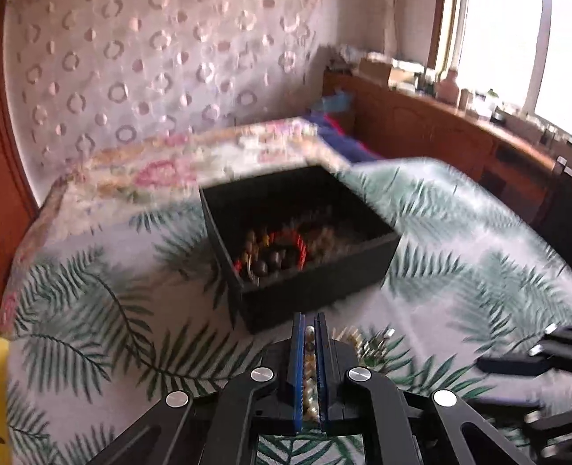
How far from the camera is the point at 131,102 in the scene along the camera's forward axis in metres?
1.518

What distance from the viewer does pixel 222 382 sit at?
0.160 metres

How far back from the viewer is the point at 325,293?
0.642 feet

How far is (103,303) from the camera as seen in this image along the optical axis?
7.96 inches

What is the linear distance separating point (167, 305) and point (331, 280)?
0.441 feet

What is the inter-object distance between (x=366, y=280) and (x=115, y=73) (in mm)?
2005

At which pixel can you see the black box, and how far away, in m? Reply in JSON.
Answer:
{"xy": [310, 288], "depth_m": 0.181}

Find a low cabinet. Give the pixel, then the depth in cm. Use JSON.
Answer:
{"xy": [443, 133], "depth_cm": 121.4}

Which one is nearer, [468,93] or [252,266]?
[252,266]

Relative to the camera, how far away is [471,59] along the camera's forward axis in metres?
1.267

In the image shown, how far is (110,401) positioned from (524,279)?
0.425 metres

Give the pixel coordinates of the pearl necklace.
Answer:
(309, 379)

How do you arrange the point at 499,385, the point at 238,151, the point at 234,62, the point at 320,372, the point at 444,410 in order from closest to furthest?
1. the point at 444,410
2. the point at 320,372
3. the point at 499,385
4. the point at 238,151
5. the point at 234,62

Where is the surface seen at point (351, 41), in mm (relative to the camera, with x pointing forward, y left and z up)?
(1847, -506, 1623)

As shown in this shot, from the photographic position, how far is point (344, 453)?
12.2 cm

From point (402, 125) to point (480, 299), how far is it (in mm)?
1532

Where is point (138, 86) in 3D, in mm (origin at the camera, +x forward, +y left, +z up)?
(1478, 1023, 1006)

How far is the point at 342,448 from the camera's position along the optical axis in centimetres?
12.5

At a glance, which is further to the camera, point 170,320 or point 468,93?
point 468,93

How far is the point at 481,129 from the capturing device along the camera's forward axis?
0.994 metres
